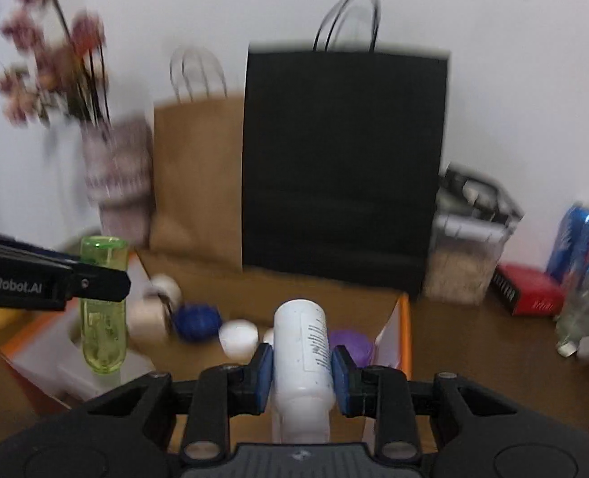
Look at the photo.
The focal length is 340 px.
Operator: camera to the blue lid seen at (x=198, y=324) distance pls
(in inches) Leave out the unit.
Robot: 13.8
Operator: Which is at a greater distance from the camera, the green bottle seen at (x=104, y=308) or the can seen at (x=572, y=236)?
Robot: can
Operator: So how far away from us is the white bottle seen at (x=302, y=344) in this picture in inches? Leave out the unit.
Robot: 5.4
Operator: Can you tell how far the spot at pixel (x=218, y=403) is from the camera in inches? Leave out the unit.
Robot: 2.8
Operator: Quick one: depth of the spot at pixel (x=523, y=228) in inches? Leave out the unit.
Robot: 18.0
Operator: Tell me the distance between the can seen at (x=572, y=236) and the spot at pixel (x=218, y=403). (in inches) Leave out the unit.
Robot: 21.9
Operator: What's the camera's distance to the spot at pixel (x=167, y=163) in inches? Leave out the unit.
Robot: 21.4
